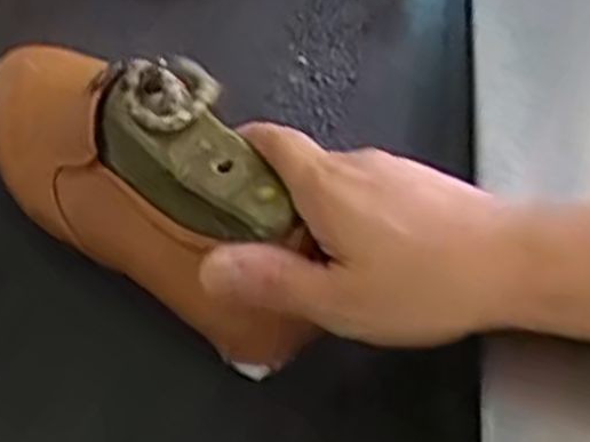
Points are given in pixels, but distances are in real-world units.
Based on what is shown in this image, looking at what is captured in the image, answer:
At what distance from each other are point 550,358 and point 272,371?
4.89 inches

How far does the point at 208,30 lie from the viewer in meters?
0.61

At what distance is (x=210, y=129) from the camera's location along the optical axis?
0.39m

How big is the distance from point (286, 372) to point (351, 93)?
8.21 inches

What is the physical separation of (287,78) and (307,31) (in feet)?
0.16

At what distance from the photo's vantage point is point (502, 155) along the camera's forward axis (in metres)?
0.44

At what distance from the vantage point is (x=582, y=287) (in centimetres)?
32.6

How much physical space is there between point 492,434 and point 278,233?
11.4 centimetres

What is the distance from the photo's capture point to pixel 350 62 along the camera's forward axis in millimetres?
564

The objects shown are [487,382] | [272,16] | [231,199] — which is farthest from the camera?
[272,16]

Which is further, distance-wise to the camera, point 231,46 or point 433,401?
point 231,46

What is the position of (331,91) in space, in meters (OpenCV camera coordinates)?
(0.022, -0.078, 0.548)

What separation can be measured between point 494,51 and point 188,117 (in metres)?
0.19

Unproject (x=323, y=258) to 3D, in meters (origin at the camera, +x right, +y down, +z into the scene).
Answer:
(0.011, 0.015, 0.353)

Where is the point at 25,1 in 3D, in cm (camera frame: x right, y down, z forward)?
(-19.7, -16.1, 67.2)

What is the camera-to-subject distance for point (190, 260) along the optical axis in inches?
15.60

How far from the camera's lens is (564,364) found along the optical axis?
13.26 inches

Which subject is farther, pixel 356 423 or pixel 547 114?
pixel 547 114

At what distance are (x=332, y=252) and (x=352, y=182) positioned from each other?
0.03 m

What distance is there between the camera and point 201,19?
616mm

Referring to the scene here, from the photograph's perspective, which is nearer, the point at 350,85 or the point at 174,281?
the point at 174,281

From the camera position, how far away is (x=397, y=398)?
0.39m

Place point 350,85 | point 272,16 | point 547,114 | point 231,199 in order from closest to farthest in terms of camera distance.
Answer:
1. point 231,199
2. point 547,114
3. point 350,85
4. point 272,16
